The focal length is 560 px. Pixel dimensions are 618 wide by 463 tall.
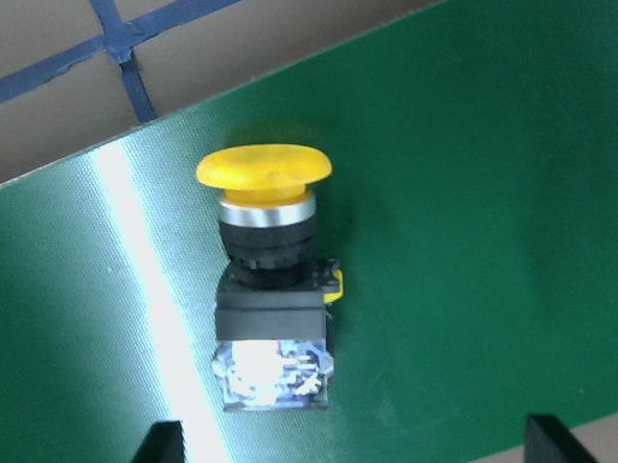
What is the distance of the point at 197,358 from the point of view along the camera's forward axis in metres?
0.196

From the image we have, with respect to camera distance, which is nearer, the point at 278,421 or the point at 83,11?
the point at 278,421

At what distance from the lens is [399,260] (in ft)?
0.609

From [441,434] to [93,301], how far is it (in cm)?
13.0

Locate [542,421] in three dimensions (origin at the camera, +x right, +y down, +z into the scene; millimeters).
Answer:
(58, 48, 139)

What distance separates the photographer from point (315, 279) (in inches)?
6.70

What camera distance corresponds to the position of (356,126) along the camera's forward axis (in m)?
0.178

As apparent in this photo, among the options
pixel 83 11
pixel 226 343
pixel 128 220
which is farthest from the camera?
pixel 83 11

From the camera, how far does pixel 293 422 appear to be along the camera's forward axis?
7.81 inches

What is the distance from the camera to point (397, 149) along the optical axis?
179 millimetres

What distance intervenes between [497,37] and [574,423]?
0.132m

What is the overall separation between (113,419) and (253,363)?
7.0 centimetres

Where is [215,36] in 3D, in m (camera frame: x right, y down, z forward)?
(-0.040, -0.084, 0.239)

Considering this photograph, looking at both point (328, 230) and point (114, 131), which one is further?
point (114, 131)

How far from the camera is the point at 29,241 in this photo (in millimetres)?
190

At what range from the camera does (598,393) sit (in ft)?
0.618

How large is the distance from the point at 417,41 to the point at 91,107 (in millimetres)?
151

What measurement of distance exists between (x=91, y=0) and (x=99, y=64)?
2.7 cm

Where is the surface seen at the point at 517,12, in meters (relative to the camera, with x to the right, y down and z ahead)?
(0.064, -0.067, 0.168)

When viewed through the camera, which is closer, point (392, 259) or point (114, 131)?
point (392, 259)

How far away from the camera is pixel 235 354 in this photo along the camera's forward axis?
0.548 ft

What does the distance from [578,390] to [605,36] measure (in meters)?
0.116

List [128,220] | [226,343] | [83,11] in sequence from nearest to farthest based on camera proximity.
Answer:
[226,343] → [128,220] → [83,11]
